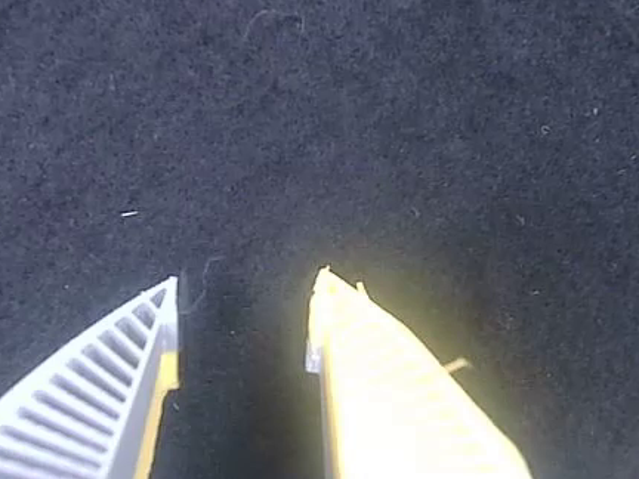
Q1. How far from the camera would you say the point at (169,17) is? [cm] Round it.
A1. That's 13 cm.

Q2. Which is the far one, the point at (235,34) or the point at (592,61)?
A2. Farther: the point at (592,61)

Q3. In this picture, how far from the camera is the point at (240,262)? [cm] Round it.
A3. It's about 14 cm away.

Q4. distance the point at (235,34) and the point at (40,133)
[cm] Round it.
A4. I'd say 4 cm.

